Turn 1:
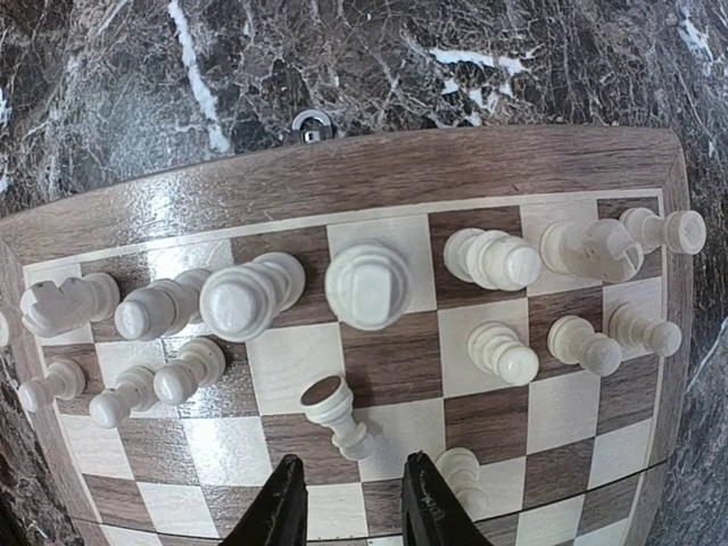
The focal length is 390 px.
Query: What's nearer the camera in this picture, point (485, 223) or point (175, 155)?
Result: point (485, 223)
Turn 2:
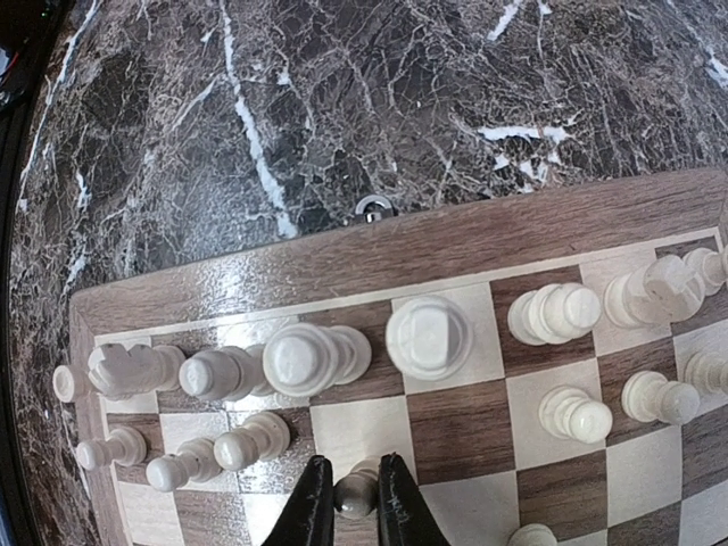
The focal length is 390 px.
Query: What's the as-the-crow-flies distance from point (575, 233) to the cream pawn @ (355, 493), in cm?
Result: 9.9
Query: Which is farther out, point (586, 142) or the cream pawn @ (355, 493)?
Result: point (586, 142)
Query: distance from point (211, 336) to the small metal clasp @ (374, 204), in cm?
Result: 7.8
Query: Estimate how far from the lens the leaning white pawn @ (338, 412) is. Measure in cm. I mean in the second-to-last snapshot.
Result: 11.1
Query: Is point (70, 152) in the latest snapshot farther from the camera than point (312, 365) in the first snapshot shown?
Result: Yes
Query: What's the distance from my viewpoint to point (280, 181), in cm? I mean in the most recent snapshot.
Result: 16.2
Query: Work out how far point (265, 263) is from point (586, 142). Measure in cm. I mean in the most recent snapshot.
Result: 13.8
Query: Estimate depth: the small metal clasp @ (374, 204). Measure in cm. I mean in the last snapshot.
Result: 15.1
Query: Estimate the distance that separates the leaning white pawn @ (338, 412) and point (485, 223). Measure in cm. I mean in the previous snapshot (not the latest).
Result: 7.3
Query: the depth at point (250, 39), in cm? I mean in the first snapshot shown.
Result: 13.3
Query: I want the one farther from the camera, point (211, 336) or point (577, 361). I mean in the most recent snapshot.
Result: point (211, 336)
